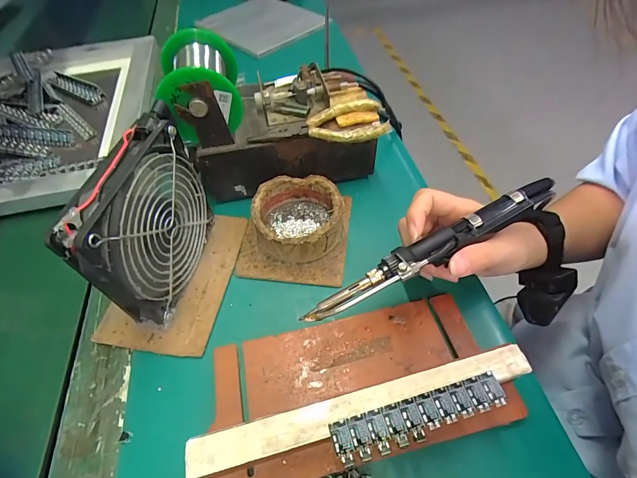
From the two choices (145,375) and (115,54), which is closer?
(145,375)

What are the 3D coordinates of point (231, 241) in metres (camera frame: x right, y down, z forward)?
(-0.085, 0.002, 0.329)

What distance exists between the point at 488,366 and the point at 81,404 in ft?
0.96

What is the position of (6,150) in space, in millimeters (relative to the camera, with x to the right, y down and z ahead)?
(-401, -114, 432)

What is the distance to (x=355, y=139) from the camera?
0.32 metres

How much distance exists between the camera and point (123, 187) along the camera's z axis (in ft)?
0.71

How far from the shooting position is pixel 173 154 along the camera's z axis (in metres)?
0.26

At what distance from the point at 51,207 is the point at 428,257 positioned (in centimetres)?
40.2

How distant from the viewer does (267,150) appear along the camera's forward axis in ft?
1.06

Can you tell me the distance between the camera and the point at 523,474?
0.23 meters

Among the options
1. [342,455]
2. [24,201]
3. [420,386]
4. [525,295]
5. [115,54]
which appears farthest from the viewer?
[115,54]

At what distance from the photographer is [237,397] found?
0.24m

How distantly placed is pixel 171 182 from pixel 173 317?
0.12 m

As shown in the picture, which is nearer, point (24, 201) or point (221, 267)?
point (221, 267)

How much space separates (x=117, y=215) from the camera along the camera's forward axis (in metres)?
0.21

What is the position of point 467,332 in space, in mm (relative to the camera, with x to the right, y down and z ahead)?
(118, 74, 266)

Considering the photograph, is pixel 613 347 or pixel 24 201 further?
pixel 24 201

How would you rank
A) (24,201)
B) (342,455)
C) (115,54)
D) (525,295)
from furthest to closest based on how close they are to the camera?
(115,54), (24,201), (525,295), (342,455)

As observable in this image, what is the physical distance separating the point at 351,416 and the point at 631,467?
192 mm

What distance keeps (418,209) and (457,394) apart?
126mm

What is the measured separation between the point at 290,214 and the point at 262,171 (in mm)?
52

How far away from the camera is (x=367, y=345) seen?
10.38 inches

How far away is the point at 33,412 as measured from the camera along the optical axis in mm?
261
